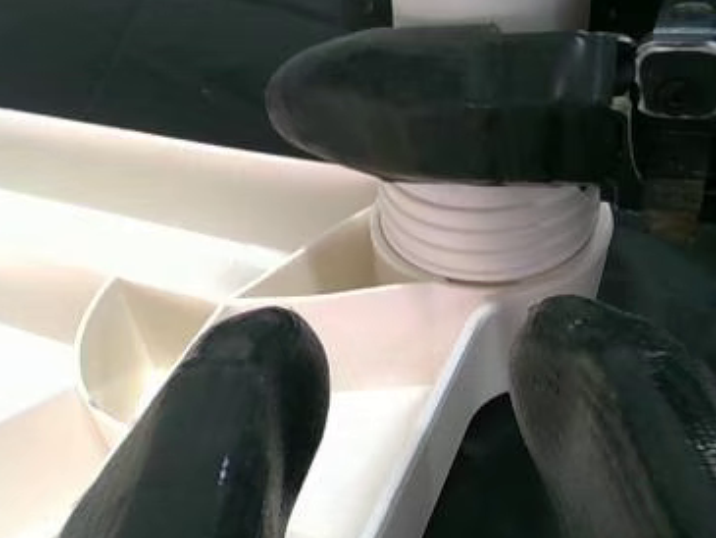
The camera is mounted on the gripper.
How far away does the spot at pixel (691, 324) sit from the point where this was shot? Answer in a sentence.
From the viewpoint of this photo, the spot at pixel (691, 324) is 0.214 m away.

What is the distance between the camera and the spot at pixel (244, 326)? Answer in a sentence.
The distance between the lens and the spot at pixel (244, 326) is 0.088 m.

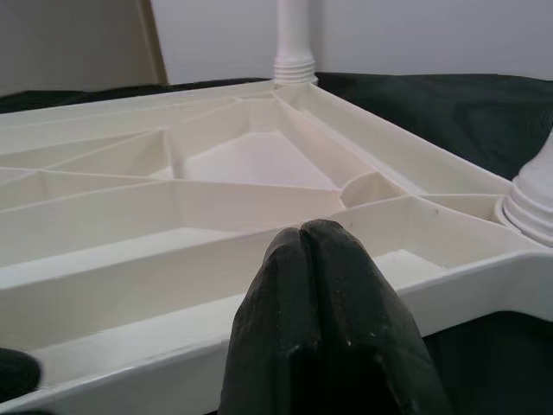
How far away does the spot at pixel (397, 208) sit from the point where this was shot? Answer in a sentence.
From the viewpoint of this photo, the spot at pixel (397, 208) is 0.174 m away.

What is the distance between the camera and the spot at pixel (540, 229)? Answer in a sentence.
The distance between the lens and the spot at pixel (540, 229) is 0.137 m.

